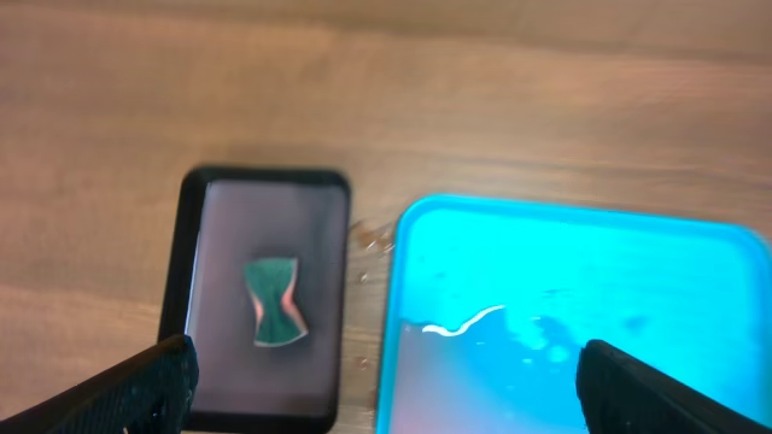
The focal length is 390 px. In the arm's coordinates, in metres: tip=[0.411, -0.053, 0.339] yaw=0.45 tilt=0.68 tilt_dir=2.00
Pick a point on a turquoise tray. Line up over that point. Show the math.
Turquoise tray: at (526, 277)
Spot straight below the gripper: (381, 319)
Error right in the image ~ 0.161 m
Error up in the image ~ 0.046 m
Image right, in the arm's axes = (cos(yaw), sin(yaw)) = (cos(0.45), sin(0.45)) = (0.900, 0.435)
Image up, in the arm's axes = (-sin(yaw), cos(yaw)) = (-0.435, 0.900)
Move = error right * image right + error up * image up = 0.161 * (0.900, 0.435) + 0.046 * (-0.435, 0.900) = (0.125, 0.111) m
New position = tip + move = (0.411, -0.053) + (0.125, 0.111) = (0.536, 0.058) m
Distance to move = sqrt(0.125**2 + 0.111**2) = 0.167 m
Lined up to begin with (within 0.02 m)? 0.167 >= 0.02, so no
